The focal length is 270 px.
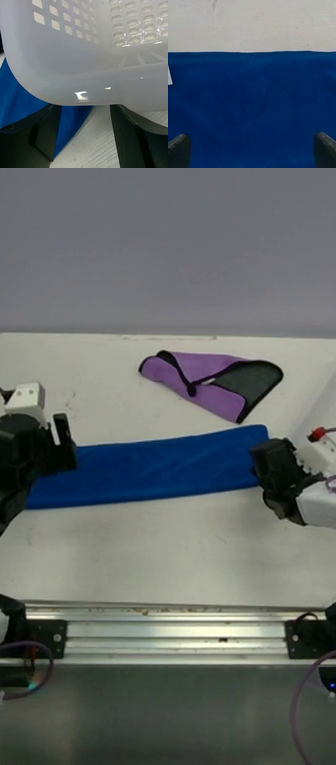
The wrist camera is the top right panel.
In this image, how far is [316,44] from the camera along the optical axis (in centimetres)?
35.4

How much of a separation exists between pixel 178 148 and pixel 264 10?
0.27 meters

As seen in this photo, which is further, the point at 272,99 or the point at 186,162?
the point at 272,99

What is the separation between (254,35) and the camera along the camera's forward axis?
1.139 ft

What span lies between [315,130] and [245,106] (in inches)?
3.55

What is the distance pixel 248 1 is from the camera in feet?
1.17

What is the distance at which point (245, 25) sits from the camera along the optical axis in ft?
1.14

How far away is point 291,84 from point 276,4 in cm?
11.1

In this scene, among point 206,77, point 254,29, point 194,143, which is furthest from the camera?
point 254,29

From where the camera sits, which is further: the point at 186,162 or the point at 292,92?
the point at 292,92

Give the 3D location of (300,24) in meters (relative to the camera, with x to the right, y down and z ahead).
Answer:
(0.065, -0.079, 0.358)

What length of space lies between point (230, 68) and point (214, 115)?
6.0 cm

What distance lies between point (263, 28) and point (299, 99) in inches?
4.04

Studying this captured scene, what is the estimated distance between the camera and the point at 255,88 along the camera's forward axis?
0.33 meters

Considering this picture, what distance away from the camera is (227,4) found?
352 mm

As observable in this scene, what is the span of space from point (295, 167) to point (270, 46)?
0.15 m

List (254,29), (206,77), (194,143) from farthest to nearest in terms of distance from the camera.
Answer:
(254,29)
(206,77)
(194,143)

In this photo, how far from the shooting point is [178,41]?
33.4 cm

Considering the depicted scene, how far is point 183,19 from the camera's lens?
34.1cm

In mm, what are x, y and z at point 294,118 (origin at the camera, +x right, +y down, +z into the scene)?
(51, 42, 323)

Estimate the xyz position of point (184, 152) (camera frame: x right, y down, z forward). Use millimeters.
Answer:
(-33, 34, 135)

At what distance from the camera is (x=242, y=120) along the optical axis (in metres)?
0.32
